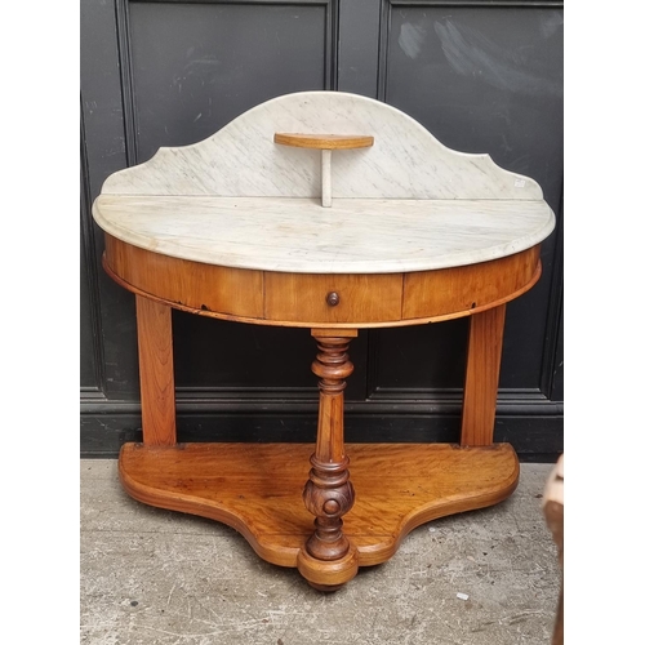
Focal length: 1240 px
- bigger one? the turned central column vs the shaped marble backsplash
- Looks like the shaped marble backsplash.
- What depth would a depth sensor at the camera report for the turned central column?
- About 2.71 m.
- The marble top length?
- around 1.04 m
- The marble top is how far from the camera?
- Its depth is about 2.78 m.
